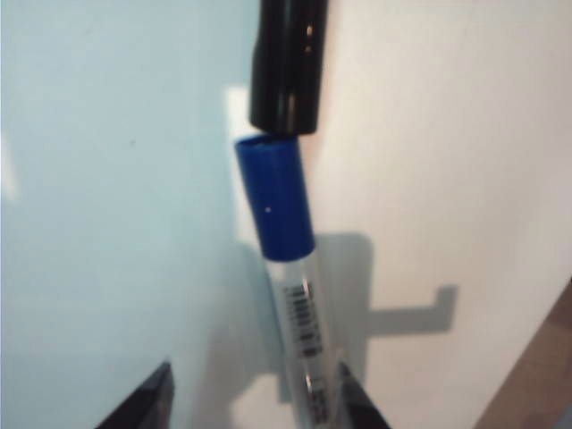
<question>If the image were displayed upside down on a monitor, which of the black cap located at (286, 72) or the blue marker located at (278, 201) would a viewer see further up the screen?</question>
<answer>the blue marker</answer>
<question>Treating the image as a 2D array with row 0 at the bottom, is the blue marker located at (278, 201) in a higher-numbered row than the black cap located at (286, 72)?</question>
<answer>no</answer>
